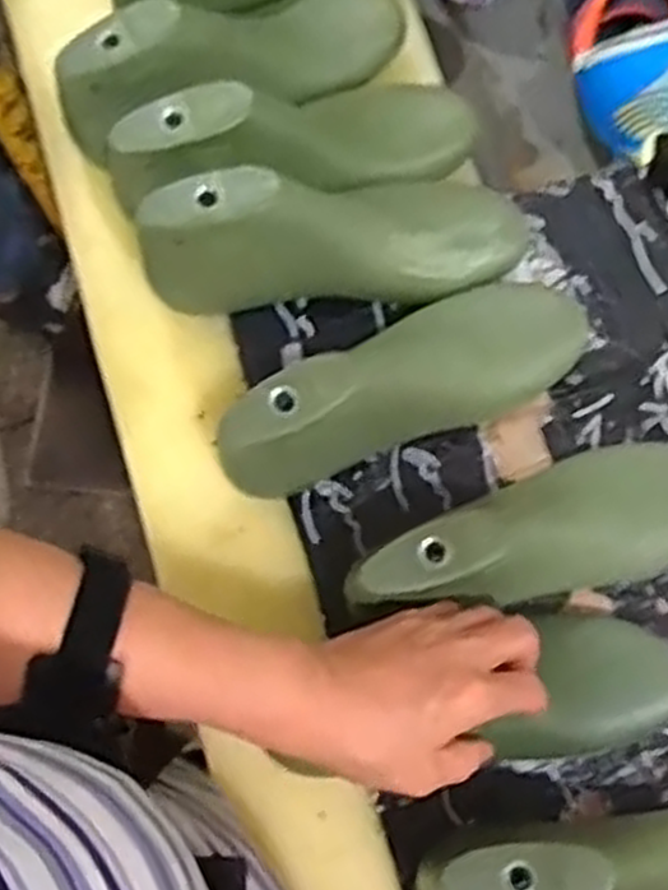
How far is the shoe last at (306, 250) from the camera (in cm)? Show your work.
Edges: (137, 245), (525, 220)
Physical span ≈ 22.1 cm
Span in the image = √((525 - 137)² + (245 - 220)²) = 389 px
Focal length ≈ 1000 px
Depth = focal length × physical span / span in the image = 1000 × 22.1 / 389 = 56.8 cm
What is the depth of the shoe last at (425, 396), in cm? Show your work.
Edges: (218, 452), (587, 317)
Physical span ≈ 22.1 cm
Span in the image = √((587 - 218)² + (452 - 317)²) = 393 px
Depth = focal length × physical span / span in the image = 1000 × 22.1 / 393 = 56.2 cm
